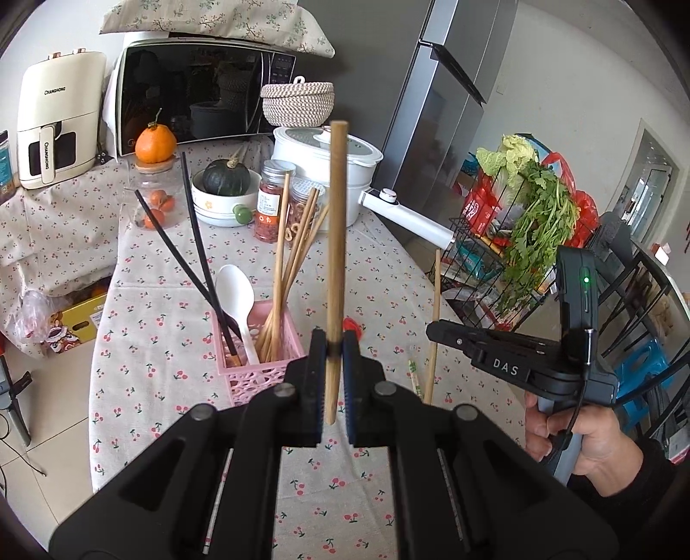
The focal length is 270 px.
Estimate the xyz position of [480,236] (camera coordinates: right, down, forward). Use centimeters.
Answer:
(33.4, -7.8, 53.3)

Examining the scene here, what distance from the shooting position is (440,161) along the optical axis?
3.078 feet

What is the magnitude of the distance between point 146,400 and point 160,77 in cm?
56.8

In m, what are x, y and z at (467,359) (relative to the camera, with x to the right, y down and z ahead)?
(0.223, 0.146, 0.383)

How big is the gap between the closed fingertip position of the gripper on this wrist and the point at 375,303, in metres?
0.320

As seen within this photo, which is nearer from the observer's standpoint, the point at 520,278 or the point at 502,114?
the point at 520,278

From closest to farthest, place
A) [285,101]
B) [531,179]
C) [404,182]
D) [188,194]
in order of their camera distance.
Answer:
1. [188,194]
2. [531,179]
3. [285,101]
4. [404,182]

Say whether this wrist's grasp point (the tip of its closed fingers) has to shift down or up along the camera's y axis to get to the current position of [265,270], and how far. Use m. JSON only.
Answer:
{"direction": "up", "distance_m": 0.036}

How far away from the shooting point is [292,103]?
46.5 cm

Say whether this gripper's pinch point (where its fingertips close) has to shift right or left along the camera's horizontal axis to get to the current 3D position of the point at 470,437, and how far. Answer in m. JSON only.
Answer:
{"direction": "right", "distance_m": 0.036}

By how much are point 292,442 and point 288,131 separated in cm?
55.4

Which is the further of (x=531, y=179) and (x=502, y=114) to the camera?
(x=502, y=114)

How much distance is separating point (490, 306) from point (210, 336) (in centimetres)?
57.0

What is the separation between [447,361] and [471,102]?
1.032 meters

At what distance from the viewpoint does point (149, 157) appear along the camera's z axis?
35.0 cm

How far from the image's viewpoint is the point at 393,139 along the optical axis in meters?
0.661

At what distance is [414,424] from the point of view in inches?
2.44

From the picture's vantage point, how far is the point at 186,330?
30.6 cm

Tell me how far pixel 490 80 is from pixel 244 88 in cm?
110.5

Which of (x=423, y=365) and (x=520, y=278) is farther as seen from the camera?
(x=520, y=278)

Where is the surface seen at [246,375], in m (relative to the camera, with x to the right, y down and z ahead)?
(-0.076, 0.091, 0.209)

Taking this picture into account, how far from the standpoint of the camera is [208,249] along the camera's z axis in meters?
0.429

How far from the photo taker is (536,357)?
134 millimetres

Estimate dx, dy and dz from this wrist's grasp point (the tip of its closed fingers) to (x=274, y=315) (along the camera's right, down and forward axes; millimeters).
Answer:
(-56, 7, 118)

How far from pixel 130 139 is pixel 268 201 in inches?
13.69

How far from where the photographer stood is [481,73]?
72.2 cm

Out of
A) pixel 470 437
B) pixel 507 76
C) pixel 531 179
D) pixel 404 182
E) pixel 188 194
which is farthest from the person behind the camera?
pixel 507 76
